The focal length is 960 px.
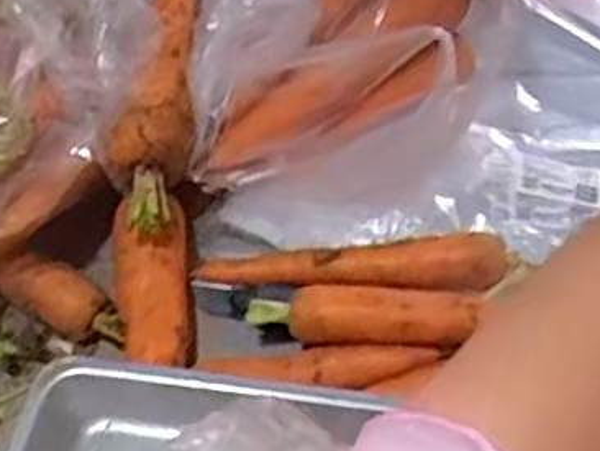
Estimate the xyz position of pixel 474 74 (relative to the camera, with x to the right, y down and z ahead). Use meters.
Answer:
(0.128, -0.110, 0.693)

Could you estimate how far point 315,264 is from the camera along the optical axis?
606mm

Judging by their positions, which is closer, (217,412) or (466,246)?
(217,412)

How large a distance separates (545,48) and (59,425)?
1.493 feet

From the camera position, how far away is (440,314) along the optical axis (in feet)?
1.805

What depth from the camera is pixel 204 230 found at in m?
0.656

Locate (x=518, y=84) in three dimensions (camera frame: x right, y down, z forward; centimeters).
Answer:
(16.0, -10.3, 69.4)

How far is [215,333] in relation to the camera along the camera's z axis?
608mm

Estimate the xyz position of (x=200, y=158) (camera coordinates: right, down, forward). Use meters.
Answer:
(-0.064, -0.043, 0.617)

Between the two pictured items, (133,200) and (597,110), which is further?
(597,110)

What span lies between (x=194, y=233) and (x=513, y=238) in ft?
0.696

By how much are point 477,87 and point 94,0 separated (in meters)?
0.277

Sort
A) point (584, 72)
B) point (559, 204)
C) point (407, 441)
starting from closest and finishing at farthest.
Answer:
point (407, 441) → point (559, 204) → point (584, 72)

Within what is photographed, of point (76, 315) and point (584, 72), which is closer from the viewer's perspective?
point (76, 315)

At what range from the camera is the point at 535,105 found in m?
0.688

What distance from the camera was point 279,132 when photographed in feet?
2.058

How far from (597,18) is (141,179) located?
1.244ft

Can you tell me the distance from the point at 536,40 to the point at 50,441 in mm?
460

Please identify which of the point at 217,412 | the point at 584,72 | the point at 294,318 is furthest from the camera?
the point at 584,72

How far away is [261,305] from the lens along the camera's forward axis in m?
0.575

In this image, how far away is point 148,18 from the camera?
614mm

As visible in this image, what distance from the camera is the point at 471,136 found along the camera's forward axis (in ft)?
2.168

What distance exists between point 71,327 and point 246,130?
0.168 metres
